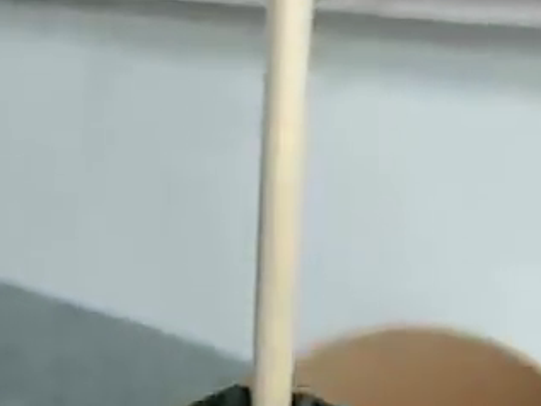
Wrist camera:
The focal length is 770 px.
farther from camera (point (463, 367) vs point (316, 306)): Point (316, 306)
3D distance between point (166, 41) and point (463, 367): 13.3 inches
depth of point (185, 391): 19.2 inches
